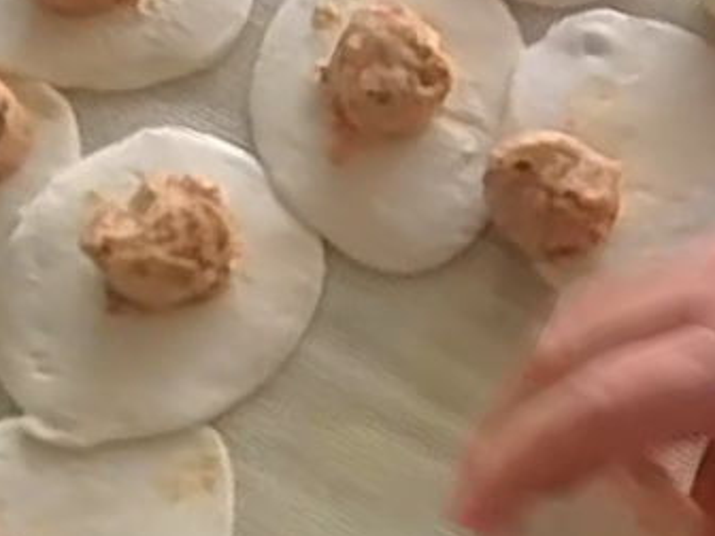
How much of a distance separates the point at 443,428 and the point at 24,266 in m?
0.137

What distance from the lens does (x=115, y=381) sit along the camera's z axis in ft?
1.462

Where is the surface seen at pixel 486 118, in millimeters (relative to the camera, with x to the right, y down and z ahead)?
(41, -48, 470)

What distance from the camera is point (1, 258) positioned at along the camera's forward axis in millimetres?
462

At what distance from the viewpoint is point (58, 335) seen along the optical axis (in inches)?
17.89

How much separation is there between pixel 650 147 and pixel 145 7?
0.170 meters

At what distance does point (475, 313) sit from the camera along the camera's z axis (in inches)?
17.98

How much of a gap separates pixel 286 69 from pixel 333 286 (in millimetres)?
72

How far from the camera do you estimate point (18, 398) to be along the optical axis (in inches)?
17.77

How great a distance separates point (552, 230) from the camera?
0.442 metres

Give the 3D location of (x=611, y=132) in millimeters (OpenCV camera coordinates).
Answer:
(81, -43, 469)

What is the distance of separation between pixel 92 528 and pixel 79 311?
6.5 centimetres

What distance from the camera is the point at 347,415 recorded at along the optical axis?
451 millimetres

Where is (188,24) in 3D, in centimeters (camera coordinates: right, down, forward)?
(-5.5, -8.0, 48.5)

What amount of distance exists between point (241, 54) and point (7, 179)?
86 mm

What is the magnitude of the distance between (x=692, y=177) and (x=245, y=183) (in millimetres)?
141

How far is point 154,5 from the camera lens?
48.5 centimetres

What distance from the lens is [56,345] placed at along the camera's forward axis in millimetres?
454
